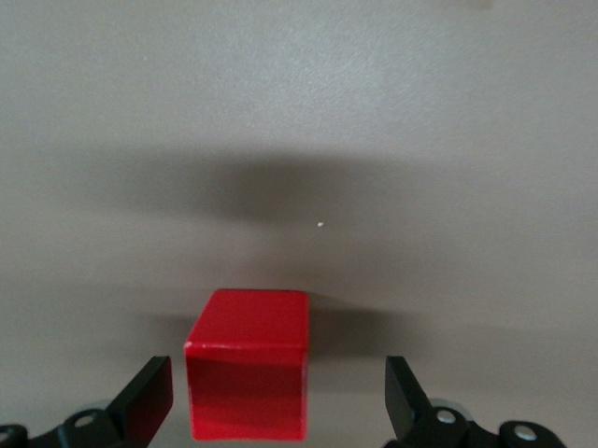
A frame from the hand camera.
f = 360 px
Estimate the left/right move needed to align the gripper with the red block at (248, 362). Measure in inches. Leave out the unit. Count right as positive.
-0.4
